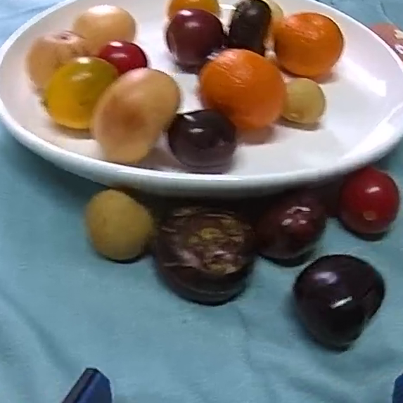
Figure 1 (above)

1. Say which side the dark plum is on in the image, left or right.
Right.
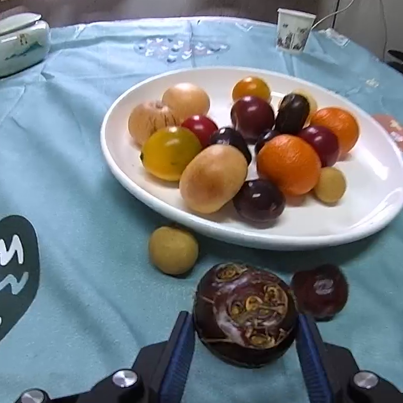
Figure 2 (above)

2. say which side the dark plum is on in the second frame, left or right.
Right.
